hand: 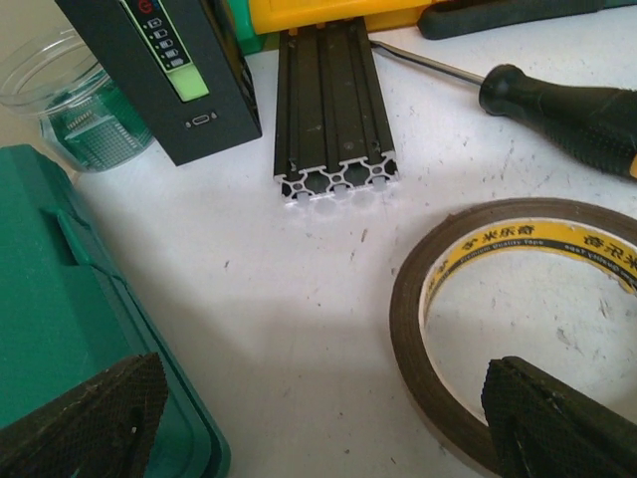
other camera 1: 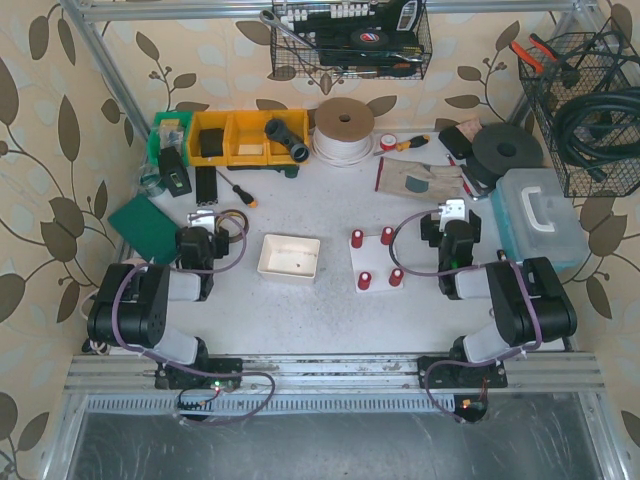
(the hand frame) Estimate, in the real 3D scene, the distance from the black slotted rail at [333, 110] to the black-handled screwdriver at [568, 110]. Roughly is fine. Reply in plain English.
The segment joining the black slotted rail at [333, 110] and the black-handled screwdriver at [568, 110] has a length of 0.11 meters.
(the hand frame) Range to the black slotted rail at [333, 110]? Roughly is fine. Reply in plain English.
From where the picture was taken, the black slotted rail at [333, 110] is about 0.21 meters away.
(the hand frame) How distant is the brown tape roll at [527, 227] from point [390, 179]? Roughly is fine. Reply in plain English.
Measured point to point, point [390, 179] and the brown tape roll at [527, 227] are 0.07 meters apart.
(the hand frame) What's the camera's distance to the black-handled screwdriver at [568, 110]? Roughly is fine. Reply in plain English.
The camera is separated from the black-handled screwdriver at [568, 110] by 0.17 meters.
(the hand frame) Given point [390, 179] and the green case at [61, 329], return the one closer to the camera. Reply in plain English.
Looking at point [390, 179] and the green case at [61, 329], the camera sits closer to the green case at [61, 329].
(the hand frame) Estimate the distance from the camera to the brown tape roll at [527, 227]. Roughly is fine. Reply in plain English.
The camera is separated from the brown tape roll at [527, 227] by 0.15 meters.
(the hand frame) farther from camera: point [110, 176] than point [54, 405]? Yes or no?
Yes.
